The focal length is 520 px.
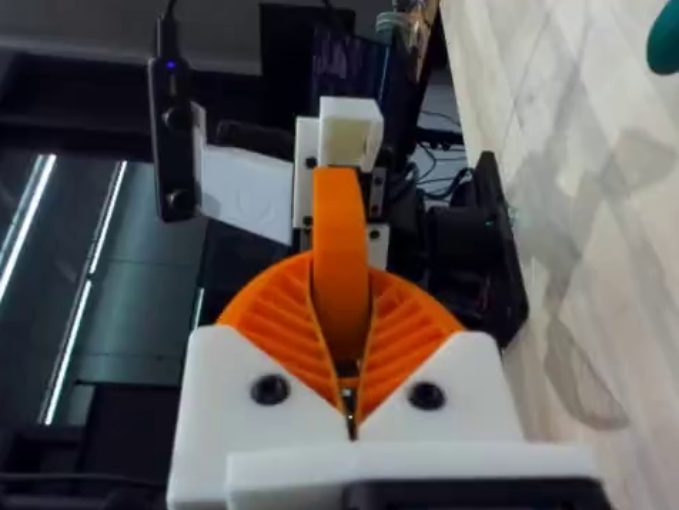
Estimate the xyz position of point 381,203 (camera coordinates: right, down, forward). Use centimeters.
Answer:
(2.9, -3.6, 35.9)

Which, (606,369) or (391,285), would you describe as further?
(606,369)

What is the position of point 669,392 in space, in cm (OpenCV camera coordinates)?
(16.2, 6.7, 25.6)

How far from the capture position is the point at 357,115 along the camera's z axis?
0.279 metres

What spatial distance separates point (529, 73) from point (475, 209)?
0.426 ft

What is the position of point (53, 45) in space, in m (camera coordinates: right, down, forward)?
(-1.749, -1.285, 3.184)

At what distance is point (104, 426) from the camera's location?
66.78 inches

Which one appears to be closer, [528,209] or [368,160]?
[368,160]

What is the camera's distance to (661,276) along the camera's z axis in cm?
26.7

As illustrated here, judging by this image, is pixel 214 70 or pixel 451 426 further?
pixel 214 70

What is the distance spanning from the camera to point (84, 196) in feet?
10.989

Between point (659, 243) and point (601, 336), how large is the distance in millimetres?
74

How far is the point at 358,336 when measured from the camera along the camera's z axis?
0.176 m

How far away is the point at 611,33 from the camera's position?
330mm

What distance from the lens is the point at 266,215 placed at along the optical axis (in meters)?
0.378

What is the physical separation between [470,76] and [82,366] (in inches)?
122.88

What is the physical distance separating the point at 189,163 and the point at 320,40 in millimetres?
914

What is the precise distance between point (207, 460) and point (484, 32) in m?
0.599

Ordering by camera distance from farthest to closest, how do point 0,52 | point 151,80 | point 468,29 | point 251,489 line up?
point 0,52 > point 468,29 > point 151,80 > point 251,489

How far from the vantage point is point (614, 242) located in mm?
312

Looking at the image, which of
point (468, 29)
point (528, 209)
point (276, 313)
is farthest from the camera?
point (468, 29)

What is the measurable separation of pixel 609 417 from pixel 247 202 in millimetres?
273

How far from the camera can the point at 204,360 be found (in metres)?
0.146
